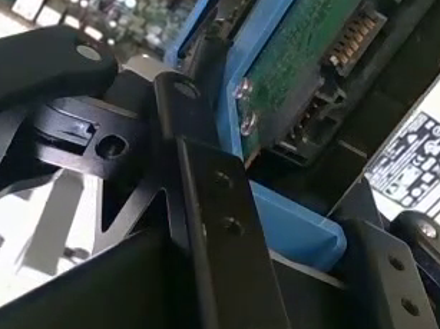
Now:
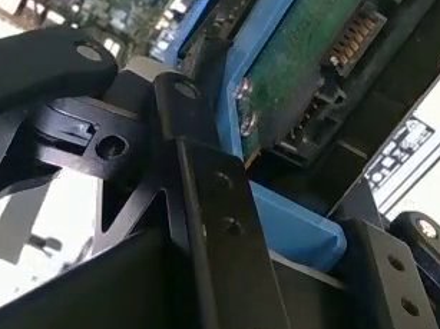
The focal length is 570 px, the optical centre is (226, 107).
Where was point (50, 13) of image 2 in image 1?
[88, 29]
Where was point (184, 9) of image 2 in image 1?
hidden
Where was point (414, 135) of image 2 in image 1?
out of view
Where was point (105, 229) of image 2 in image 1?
on the gripper
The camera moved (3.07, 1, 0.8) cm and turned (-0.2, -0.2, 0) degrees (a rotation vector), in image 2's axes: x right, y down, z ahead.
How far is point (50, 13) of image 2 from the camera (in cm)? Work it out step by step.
In image 1: (88, 29)
Lens distortion: small
Without the rotation = (88, 29) rotated by (0.2, 0.2, 0) degrees = (90, 27)
Parallax in x = 90 - 50 = 40 px
Pixels from centre = 90 - 226 = -136 px
Depth = (focal length * move right - pixels from centre * move ahead) / parallax = (570 * 3.07 - (-136) * 0.8) / 40 = (1749.9 - (-108.8)) / 40 = 1858.7 / 40 = 46.5 cm
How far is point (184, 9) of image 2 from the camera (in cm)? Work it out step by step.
In image 1: hidden, so can't triangulate
Estimated depth ≈ 40.6 cm
